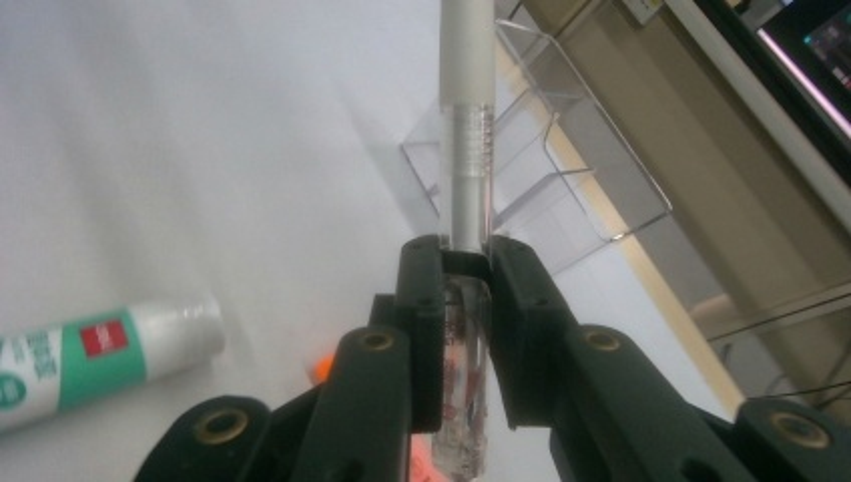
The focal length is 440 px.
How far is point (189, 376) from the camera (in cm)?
16.0
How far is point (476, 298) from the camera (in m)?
0.09
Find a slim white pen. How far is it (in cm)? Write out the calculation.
Pixel: (464, 205)
Opposite edges: (442, 126), (490, 126)
Size in pixels = 490 - 442 = 48 px
Physical size ≈ 1.1 cm
Depth = focal length × physical size / size in pixels = 440 × 1.1 / 48 = 10.1 cm
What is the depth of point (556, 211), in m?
0.22
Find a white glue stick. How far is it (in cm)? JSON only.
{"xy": [69, 362], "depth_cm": 12.3}
